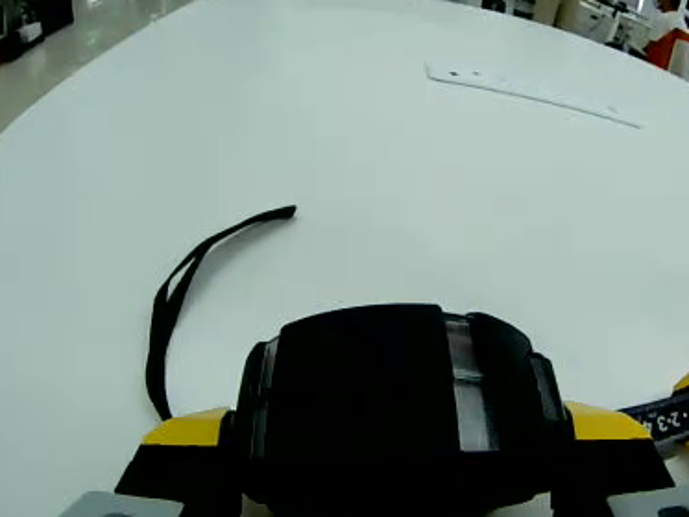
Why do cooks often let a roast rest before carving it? Resting helps the meat hold on to its juices when it is cut.
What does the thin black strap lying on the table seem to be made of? It seems to be made of woven fabric.
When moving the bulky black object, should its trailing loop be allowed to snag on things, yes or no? No
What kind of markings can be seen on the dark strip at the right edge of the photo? It has pale numbers on it.
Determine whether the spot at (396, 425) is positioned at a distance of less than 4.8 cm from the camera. no
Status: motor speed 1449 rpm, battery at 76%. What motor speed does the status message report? The reported motor speed is 1449 rpm.
